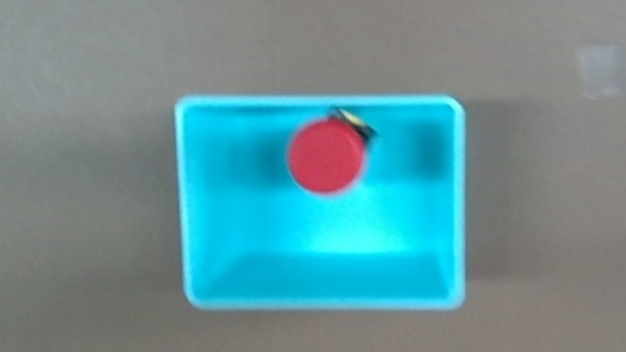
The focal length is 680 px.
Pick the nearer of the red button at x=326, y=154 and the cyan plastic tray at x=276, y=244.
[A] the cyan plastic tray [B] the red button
[B] the red button
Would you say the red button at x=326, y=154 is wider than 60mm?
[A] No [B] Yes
[A] No
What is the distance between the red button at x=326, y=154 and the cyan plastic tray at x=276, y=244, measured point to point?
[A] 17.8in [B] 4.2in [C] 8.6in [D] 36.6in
[B] 4.2in
